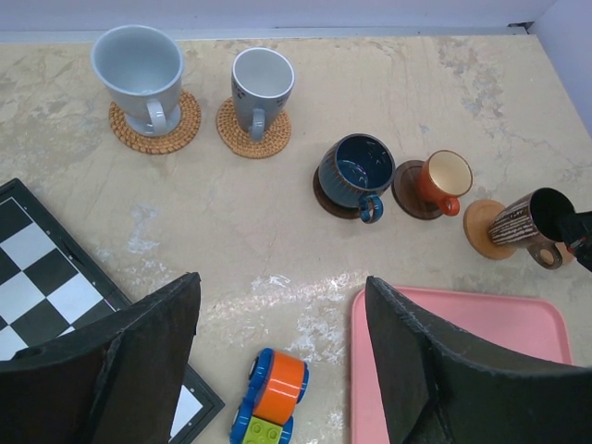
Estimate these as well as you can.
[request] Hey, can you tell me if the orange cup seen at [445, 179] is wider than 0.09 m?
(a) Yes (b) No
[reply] b
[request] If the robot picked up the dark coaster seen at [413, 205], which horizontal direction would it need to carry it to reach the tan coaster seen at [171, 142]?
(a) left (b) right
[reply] a
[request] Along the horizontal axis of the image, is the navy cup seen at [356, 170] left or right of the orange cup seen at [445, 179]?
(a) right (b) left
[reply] b
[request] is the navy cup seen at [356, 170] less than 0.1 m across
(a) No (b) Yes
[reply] b
